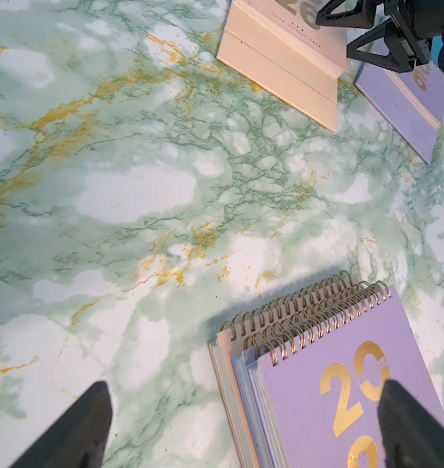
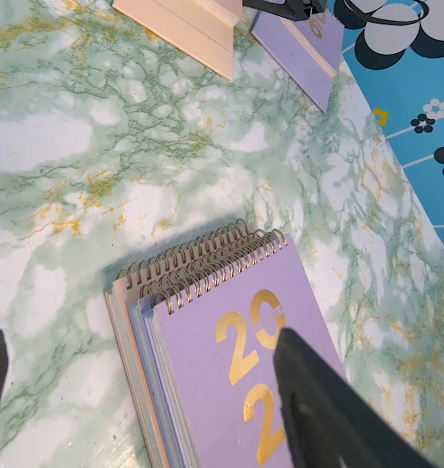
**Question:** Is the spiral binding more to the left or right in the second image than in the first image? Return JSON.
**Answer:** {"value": "left"}

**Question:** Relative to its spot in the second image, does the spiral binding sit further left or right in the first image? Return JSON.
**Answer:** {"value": "right"}

